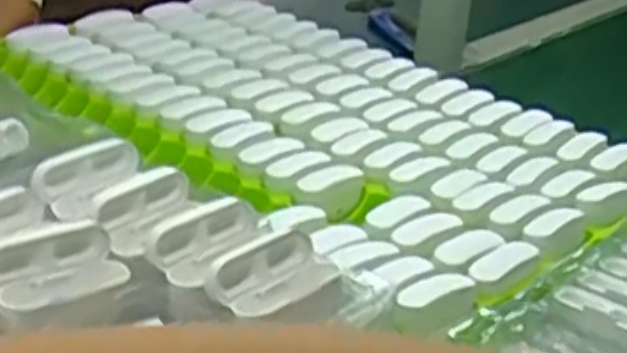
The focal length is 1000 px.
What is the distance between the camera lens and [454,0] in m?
1.03

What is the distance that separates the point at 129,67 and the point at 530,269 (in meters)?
0.43

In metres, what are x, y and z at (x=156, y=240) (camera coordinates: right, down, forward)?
(-0.078, 0.032, 0.496)

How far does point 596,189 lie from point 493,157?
9.0 centimetres

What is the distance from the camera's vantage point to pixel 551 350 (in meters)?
0.57

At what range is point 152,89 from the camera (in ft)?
2.84

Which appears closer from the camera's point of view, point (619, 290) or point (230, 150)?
point (619, 290)

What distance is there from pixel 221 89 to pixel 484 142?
23.4cm

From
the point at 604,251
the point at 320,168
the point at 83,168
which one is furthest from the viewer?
the point at 320,168

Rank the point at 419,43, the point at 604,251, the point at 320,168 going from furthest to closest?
the point at 419,43 > the point at 320,168 > the point at 604,251

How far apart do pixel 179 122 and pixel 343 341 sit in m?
0.55

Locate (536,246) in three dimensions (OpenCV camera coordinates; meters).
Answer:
(0.152, 0.047, 0.675)

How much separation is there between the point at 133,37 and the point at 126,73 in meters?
0.10

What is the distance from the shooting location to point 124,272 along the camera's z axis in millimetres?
495

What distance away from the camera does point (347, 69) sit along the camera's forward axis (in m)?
0.96

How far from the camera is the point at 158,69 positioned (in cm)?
91.9

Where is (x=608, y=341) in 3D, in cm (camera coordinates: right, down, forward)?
(17.1, 9.6, 57.0)

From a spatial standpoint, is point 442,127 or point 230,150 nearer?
point 230,150

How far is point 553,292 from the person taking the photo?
0.59m

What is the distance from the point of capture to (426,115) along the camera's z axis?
88.2 cm

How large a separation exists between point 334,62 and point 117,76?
0.21 m

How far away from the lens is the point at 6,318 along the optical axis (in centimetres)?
46.0
